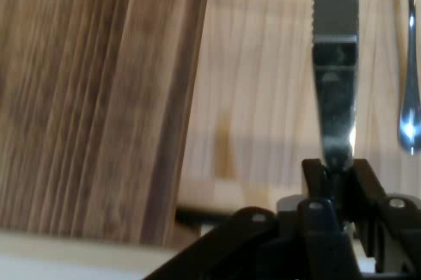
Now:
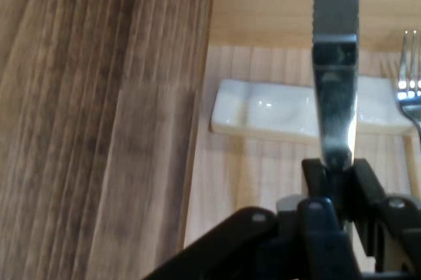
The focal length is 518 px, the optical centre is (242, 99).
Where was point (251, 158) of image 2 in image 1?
[255, 13]
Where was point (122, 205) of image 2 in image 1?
[148, 9]
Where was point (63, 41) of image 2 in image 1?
out of view
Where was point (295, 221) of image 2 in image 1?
on the gripper
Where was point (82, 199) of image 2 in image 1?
[113, 3]
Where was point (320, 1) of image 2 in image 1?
moved
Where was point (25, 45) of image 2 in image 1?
out of view
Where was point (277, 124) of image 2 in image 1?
out of view
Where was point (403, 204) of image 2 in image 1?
on the gripper
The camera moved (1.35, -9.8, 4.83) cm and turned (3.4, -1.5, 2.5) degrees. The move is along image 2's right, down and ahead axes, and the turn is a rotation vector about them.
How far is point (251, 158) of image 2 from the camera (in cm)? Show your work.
Same point in image 1: (255, 13)
Lens distortion: small
Without the rotation = (255, 13) rotated by (-3.4, 1.5, -2.5) degrees = (265, 43)
Shift in y = 43 - 158 = -115 px
Pixels from centre = 43 - 99 = -56 px
Depth = (focal length * move down - pixels from centre * move ahead) / shift = (518 * (-9.8) - (-56) * 4.83) / (-115) = (-5076.4 - (-270.48)) / (-115) = -4805.92 / (-115) = 41.8 cm
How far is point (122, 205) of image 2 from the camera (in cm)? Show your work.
Same point in image 1: (148, 9)
Lens distortion: small
Without the rotation = (148, 9) rotated by (-3.4, 1.5, -2.5) degrees = (160, 45)
Shift in y = 45 - 205 = -160 px
Pixels from centre = 45 - 99 = -54 px
Depth = (focal length * move down - pixels from centre * move ahead) / shift = (518 * (-9.8) - (-54) * 4.83) / (-160) = (-5076.4 - (-260.82)) / (-160) = -4815.58 / (-160) = 30.1 cm
